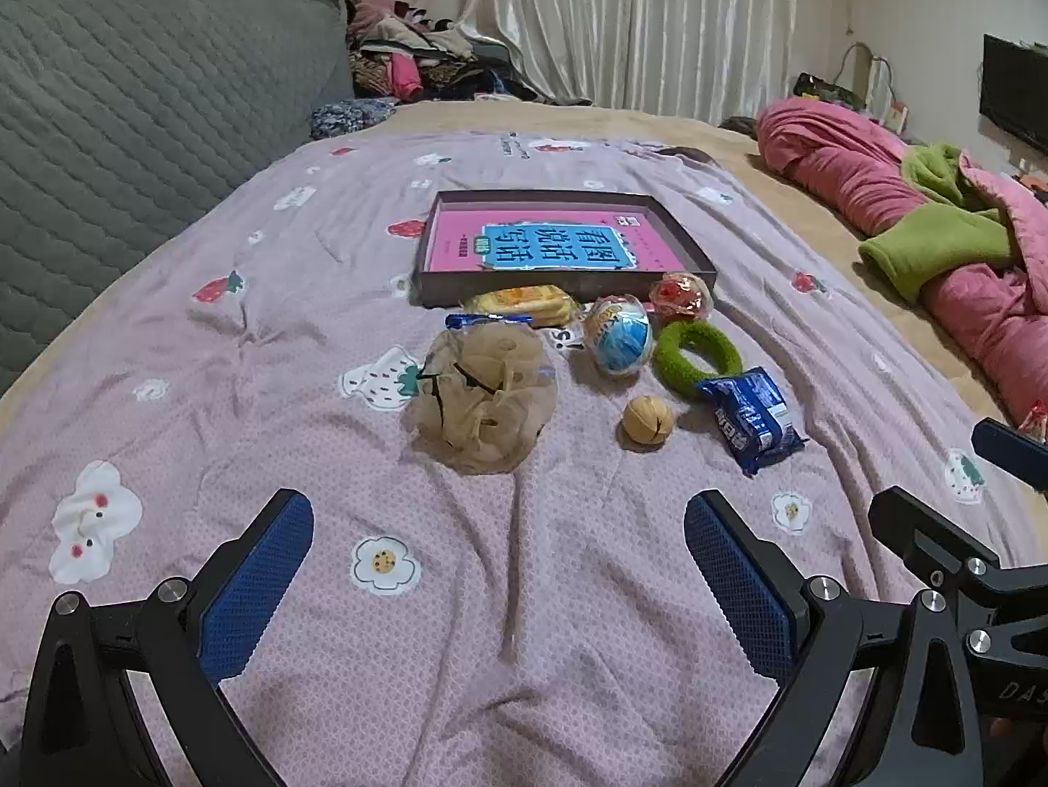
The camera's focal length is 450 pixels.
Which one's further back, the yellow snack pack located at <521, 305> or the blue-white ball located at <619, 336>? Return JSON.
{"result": "yellow snack pack"}

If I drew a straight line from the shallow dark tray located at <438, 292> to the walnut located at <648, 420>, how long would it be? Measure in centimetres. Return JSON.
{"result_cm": 23.6}

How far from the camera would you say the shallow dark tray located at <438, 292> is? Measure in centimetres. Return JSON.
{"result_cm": 41.3}

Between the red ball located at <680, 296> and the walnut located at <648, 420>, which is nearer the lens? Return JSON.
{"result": "walnut"}

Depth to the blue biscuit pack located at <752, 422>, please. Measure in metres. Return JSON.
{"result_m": 0.250}

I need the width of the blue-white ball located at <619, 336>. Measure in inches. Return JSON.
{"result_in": 1.9}

